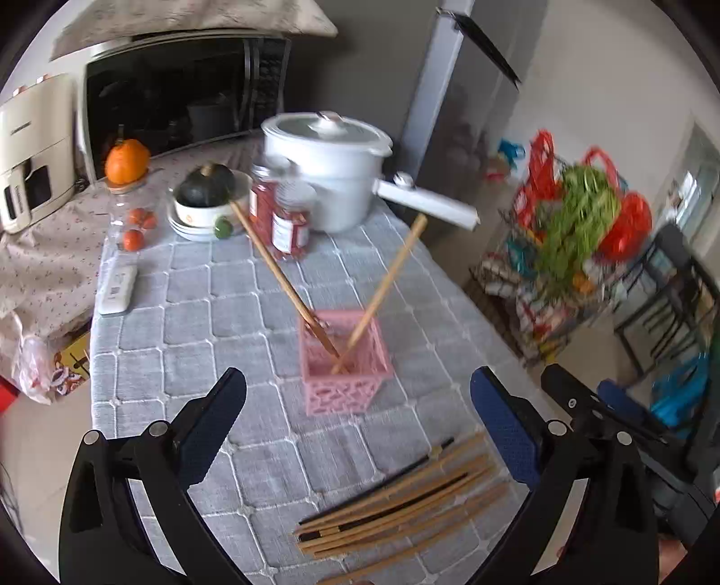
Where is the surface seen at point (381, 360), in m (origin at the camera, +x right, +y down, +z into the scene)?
(0.020, 0.060, 0.245)

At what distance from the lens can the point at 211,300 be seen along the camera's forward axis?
356 mm

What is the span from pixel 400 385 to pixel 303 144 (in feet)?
1.21

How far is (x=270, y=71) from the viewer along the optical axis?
445mm

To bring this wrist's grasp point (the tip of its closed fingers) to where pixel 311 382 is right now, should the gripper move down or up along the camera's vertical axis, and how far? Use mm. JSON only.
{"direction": "down", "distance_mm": 37}

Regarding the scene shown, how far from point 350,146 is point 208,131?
1.125 feet

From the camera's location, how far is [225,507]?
0.618 feet

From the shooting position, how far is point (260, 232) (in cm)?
43.1

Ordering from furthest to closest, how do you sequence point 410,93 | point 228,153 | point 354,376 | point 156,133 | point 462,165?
1. point 462,165
2. point 228,153
3. point 410,93
4. point 156,133
5. point 354,376

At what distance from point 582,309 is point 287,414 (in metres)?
0.66

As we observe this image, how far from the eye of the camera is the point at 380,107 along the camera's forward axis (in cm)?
57.1

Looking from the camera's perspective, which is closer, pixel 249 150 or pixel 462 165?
pixel 249 150

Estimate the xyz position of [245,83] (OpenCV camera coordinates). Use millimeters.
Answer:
(-245, -452, 426)

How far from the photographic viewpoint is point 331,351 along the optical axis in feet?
0.88

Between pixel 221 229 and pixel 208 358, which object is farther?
pixel 221 229

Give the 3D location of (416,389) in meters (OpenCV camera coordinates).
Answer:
(0.072, 0.120, 0.334)

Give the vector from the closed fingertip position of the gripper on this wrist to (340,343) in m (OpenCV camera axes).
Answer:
(-0.019, 0.015, 0.151)

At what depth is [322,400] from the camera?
25.7 cm

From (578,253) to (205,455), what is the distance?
51.8 cm

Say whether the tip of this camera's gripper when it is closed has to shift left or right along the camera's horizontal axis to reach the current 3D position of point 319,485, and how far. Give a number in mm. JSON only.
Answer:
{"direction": "left", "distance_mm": 41}

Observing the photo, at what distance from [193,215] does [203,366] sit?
24.5cm

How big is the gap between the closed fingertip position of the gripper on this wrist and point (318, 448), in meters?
0.19

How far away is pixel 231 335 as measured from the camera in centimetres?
32.8

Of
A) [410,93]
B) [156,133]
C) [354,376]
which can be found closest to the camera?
[354,376]

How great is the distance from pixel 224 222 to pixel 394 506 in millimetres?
434

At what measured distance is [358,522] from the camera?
206 millimetres

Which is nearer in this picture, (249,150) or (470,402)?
(470,402)
